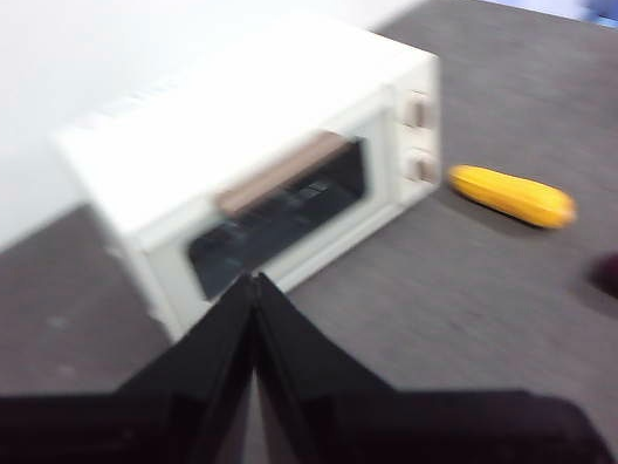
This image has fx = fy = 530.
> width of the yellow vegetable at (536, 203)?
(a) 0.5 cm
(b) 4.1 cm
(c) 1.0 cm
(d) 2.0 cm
b
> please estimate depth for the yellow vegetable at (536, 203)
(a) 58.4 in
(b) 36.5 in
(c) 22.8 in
c
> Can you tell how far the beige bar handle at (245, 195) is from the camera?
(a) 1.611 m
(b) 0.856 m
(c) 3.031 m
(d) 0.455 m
d
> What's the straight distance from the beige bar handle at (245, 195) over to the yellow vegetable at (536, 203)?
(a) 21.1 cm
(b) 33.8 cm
b
